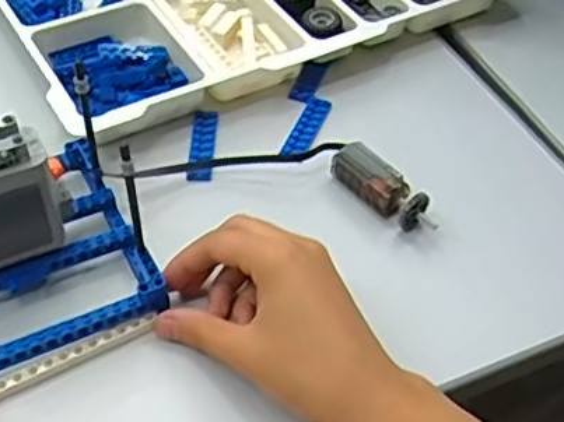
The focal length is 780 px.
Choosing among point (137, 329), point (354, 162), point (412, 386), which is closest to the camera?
point (412, 386)

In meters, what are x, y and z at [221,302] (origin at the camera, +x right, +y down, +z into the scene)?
(-0.032, 0.049, 0.420)

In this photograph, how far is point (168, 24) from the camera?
560 mm

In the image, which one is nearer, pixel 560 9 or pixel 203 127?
pixel 203 127

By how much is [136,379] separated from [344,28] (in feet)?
0.99

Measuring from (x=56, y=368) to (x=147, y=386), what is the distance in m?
0.05

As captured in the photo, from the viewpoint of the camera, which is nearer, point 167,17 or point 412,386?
point 412,386

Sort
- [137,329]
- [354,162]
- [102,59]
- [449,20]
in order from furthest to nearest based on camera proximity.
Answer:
[449,20] > [102,59] > [354,162] > [137,329]

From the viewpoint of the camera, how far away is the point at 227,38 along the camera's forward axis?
0.57m

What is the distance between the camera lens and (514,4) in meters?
0.64

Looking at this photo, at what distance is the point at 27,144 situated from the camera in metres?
0.38

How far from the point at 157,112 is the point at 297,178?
10.2cm

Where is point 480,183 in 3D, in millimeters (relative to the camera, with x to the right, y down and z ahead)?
(138, -19, 542)

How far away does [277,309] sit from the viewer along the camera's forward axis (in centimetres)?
36.5

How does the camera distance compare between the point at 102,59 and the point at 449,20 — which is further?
the point at 449,20

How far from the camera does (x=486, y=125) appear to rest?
559 mm

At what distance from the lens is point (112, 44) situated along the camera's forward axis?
0.56 meters

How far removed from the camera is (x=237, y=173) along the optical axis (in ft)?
1.63

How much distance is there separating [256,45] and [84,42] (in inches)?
4.85

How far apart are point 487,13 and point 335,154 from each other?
238 mm

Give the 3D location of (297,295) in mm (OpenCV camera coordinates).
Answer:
(7, 40, 364)

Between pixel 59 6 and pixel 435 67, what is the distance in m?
0.29

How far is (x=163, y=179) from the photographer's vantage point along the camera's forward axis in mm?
492
